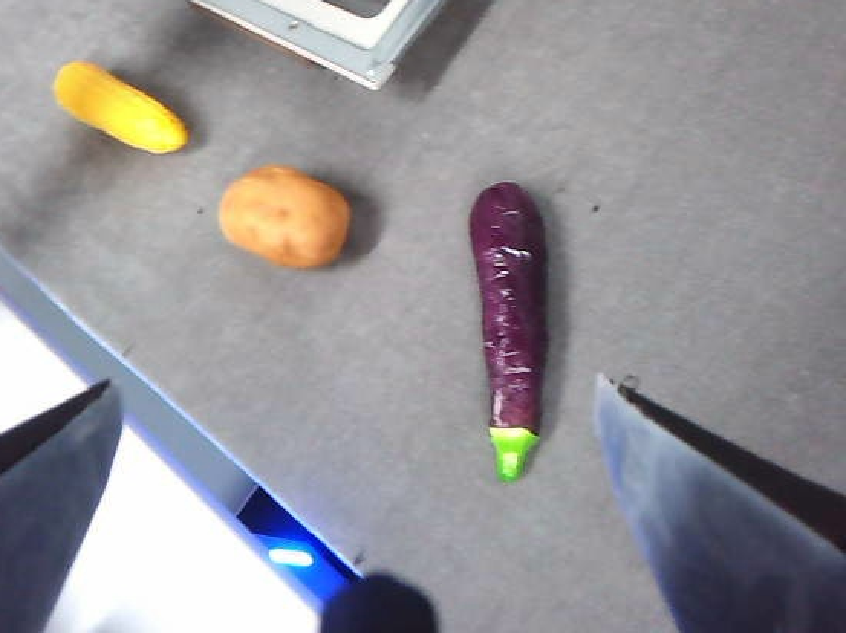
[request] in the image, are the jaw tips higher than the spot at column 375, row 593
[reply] yes
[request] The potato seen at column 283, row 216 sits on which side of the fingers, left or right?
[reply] left
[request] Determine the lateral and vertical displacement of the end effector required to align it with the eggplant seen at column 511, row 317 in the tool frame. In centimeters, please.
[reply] right 8.0 cm, down 9.3 cm
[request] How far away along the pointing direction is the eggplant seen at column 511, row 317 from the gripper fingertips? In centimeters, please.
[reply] 23.0 cm
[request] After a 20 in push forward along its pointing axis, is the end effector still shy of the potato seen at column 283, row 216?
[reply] no
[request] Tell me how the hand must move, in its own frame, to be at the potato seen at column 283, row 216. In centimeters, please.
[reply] left 5.2 cm, down 5.5 cm, forward 29.3 cm
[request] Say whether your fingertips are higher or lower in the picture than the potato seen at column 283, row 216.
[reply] lower
